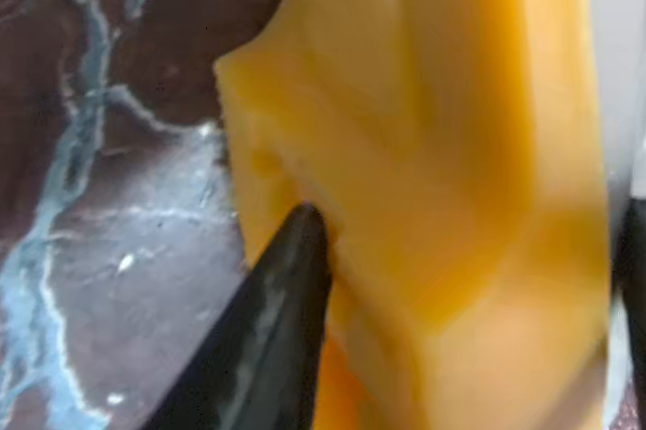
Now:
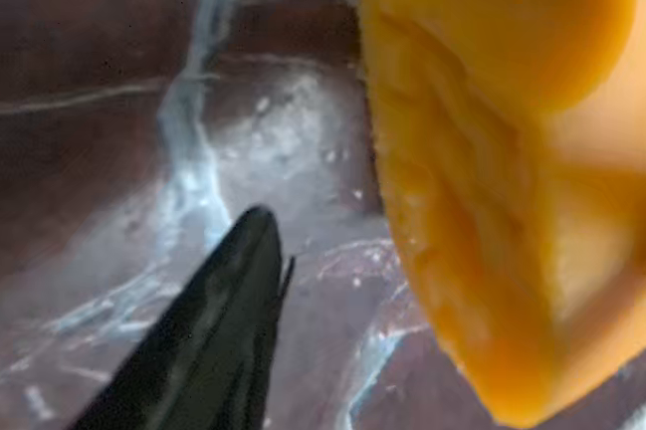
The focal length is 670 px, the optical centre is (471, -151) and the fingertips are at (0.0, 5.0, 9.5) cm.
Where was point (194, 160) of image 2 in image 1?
[38, 330]
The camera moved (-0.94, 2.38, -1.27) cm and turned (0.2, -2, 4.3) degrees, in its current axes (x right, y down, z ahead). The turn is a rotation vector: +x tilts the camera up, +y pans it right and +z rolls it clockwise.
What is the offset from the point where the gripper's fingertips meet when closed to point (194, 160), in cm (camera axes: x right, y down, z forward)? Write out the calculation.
Same point in image 1: (38, 330)
Lens distortion: small
Corrected for the turn = (38, 330) rotated by (-0.2, 2, -4.3) degrees = (106, 353)
Parallax in y = 353 - 160 = 193 px
Pixels from centre = 353 - (-151) = 504 px
Depth = (focal length · move down - pixels from centre · move ahead) / parallax = (670 · 2.38 - 504 · (-1.27)) / 193 = (1594.6 - (-640.08)) / 193 = 2234.68 / 193 = 11.6 cm
Right of the camera ≈ -4.8 cm
Down from the camera ≈ 5.0 cm
Offset = (right, down, depth) - fingertips = (-4.8, 5.0, 11.6) - (0.0, 5.0, 9.5) = (-4.8, 0.0, 2.1) cm
Between the fingers? no
